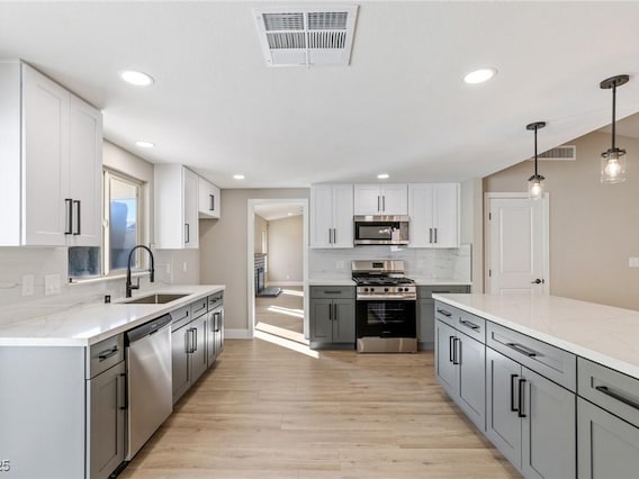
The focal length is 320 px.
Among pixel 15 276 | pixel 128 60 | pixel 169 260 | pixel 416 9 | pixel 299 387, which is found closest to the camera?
pixel 416 9

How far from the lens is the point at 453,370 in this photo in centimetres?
271

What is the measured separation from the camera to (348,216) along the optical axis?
474cm

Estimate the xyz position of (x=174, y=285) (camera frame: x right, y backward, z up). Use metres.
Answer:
(-1.80, -3.87, -0.56)

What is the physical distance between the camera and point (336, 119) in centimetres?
231

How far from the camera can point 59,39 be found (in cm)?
137

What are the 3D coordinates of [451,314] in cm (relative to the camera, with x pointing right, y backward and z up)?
(111, -276, -64)

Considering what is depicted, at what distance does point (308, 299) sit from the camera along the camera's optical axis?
447 cm

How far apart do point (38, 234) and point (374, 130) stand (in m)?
2.30

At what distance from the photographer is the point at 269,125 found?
240cm

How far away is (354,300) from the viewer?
14.5ft

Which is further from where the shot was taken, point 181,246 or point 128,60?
point 181,246

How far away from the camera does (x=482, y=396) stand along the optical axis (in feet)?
7.38

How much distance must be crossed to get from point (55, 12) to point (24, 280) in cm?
153

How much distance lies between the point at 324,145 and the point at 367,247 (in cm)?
238

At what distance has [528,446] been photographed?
1774 millimetres

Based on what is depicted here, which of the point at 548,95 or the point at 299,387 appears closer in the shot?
the point at 548,95

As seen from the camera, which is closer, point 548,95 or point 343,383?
point 548,95

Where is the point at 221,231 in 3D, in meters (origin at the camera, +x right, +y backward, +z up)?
(-1.56, -4.96, 0.13)

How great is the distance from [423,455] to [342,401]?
879mm

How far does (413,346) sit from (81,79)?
430 centimetres

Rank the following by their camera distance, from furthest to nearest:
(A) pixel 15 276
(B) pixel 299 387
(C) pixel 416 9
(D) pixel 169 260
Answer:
(D) pixel 169 260 > (B) pixel 299 387 > (A) pixel 15 276 > (C) pixel 416 9

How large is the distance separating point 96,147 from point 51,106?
0.41 meters
